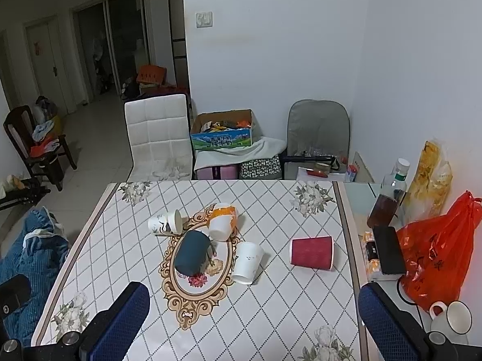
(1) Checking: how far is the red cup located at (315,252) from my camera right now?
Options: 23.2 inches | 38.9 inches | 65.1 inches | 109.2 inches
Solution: 23.2 inches
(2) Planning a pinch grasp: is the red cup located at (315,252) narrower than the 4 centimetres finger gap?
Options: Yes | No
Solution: No
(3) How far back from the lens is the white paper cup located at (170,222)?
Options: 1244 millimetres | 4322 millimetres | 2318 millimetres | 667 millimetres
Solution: 667 millimetres
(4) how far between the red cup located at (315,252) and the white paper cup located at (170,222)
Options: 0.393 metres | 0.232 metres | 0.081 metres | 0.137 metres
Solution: 0.393 metres
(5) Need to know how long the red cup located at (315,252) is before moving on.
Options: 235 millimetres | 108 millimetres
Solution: 108 millimetres
